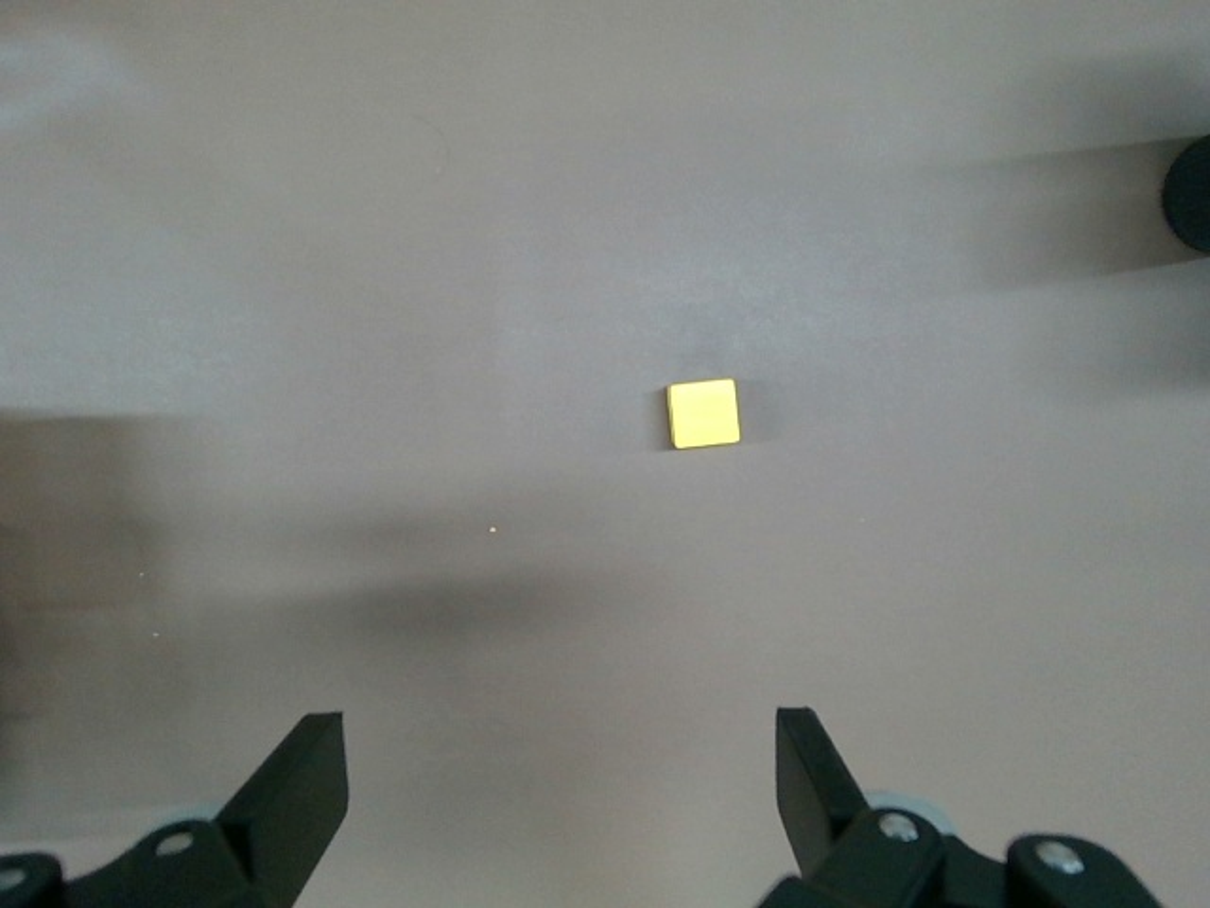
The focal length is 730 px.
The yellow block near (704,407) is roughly 5.3 centimetres across.
